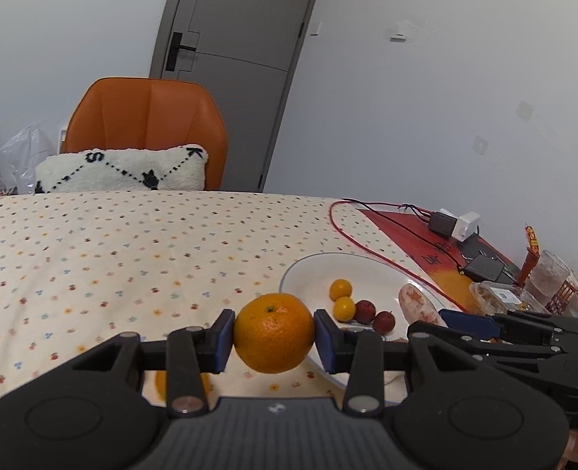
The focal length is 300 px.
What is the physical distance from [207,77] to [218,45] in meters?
0.206

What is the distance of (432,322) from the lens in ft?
0.632

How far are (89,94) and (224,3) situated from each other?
1.198 m

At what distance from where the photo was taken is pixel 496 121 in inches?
28.96

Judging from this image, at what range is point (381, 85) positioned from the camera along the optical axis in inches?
45.39

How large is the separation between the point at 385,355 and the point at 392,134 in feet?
3.919

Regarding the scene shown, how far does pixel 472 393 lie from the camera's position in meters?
0.055

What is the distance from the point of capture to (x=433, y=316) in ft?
0.652

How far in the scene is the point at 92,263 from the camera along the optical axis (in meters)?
0.275

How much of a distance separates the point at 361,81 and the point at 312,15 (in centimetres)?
76.1

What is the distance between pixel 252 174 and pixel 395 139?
1.162 metres

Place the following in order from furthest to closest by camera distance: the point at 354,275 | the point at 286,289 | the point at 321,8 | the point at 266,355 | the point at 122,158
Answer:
the point at 321,8 > the point at 122,158 > the point at 354,275 > the point at 286,289 > the point at 266,355

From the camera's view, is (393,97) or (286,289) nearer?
(286,289)

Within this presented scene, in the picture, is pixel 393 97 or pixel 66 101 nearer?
pixel 393 97

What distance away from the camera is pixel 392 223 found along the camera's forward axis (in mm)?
620

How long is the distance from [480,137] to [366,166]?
21.83 inches

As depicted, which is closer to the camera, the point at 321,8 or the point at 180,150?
the point at 180,150

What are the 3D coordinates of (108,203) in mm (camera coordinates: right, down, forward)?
(-267, -49, 387)

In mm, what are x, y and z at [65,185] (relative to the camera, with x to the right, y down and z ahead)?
(-513, -119, 547)

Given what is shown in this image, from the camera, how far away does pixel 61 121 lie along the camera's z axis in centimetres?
125.6

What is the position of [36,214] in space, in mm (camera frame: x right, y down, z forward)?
(-350, -32, 308)

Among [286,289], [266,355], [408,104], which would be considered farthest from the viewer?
[408,104]

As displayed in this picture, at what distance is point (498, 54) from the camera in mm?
672
